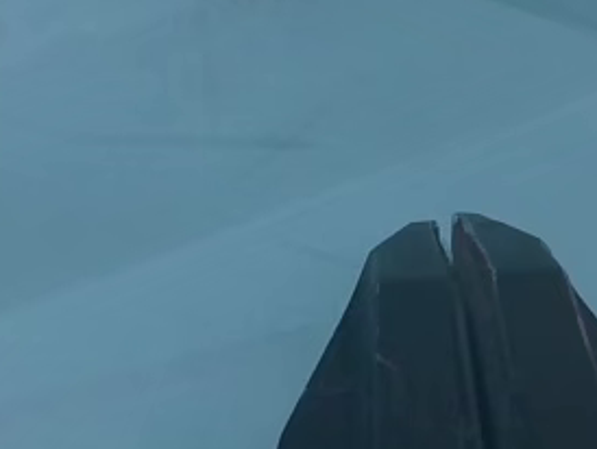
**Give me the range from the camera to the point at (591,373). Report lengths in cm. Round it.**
7 cm.

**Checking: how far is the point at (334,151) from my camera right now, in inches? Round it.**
4 in.

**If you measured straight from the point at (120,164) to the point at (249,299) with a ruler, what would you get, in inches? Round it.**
1 in.

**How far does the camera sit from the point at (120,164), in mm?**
110 mm.

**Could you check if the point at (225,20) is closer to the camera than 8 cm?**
No.

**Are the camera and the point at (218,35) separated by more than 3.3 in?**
Yes.

